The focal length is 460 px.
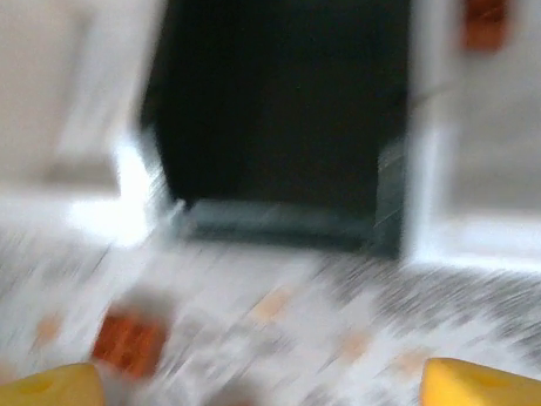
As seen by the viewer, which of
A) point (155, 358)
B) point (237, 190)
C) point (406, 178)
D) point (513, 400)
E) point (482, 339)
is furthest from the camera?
point (237, 190)

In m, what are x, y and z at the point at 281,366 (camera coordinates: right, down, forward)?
(0.005, 0.084, 0.233)

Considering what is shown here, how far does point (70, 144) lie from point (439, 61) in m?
0.239

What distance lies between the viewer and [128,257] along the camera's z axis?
0.273 meters

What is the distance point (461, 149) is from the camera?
24.4cm

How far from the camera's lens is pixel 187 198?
0.223 meters

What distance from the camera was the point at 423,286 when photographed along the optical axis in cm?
22.9

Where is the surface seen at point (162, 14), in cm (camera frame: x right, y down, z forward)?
(-5.2, -9.1, 21.9)

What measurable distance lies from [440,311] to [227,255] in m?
0.115

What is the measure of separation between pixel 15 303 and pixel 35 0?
192 millimetres

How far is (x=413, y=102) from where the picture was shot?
0.175m

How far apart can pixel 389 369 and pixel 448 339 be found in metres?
0.032

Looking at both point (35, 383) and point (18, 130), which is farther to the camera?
point (18, 130)

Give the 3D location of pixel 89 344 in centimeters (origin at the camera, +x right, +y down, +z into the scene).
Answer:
(-10.5, 8.2, 26.1)

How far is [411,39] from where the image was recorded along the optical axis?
0.184 meters

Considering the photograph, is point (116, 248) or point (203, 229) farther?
point (116, 248)

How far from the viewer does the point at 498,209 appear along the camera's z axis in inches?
9.11

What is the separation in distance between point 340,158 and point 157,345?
141mm

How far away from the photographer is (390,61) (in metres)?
0.186

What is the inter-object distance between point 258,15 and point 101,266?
18.8 centimetres

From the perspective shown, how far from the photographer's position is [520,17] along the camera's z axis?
10.07 inches

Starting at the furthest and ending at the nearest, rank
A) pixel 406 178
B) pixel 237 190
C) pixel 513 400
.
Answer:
pixel 237 190 → pixel 406 178 → pixel 513 400

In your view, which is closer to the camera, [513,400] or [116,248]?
[513,400]
